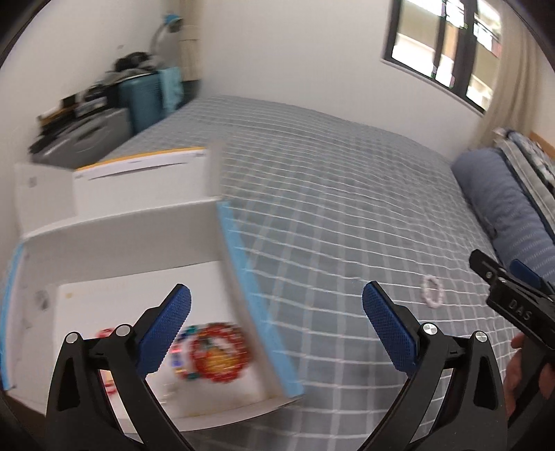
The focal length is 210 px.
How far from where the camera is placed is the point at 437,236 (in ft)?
1.571

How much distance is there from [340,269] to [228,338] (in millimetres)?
219

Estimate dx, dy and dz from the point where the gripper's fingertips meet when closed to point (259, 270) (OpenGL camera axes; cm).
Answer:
(-2.5, -3.2, -19.7)

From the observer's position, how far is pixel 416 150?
0.862 meters

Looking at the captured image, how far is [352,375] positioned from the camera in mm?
221

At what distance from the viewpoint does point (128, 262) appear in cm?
25.9

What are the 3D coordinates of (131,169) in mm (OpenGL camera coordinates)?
(-320, 129, -381)

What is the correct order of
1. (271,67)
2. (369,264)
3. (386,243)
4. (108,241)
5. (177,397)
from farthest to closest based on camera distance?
(271,67), (386,243), (369,264), (108,241), (177,397)

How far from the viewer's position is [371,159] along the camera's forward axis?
0.759 meters

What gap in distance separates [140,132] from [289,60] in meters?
0.807

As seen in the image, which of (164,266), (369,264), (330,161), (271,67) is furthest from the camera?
(271,67)

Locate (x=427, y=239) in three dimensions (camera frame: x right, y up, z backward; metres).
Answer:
(0.403, -0.032, -0.463)

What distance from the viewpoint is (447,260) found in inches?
16.07

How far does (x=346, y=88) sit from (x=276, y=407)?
119.1 centimetres

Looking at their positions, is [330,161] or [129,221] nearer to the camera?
[129,221]

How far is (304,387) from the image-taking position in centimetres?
20.8

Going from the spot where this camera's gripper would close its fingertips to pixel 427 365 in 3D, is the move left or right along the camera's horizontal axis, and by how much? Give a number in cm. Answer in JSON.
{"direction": "right", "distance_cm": 5.0}

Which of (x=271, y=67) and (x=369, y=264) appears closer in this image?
(x=369, y=264)

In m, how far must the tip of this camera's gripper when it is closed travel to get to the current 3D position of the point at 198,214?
0.167

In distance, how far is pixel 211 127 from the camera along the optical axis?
796mm

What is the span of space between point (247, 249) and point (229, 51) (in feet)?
3.689

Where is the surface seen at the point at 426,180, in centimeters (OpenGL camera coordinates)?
(65.5, 20.3, -74.1)

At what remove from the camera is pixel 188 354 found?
218 mm

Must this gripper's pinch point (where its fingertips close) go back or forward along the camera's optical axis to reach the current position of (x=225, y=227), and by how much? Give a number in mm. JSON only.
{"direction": "forward", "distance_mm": 99}

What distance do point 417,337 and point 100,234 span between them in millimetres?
322

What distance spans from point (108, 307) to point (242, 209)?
0.322 metres
